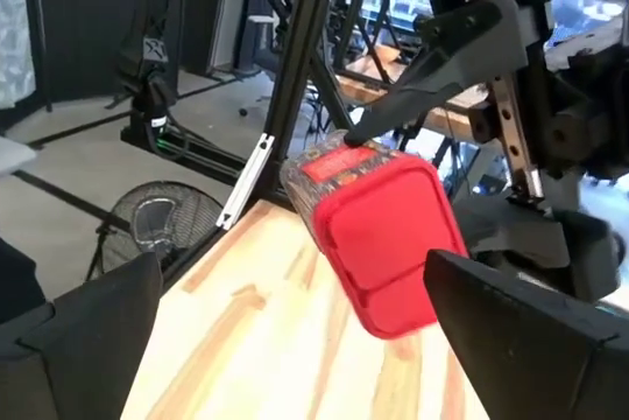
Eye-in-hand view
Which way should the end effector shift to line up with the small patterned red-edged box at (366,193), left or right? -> right
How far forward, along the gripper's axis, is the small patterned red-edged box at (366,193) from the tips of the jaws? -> 1 in
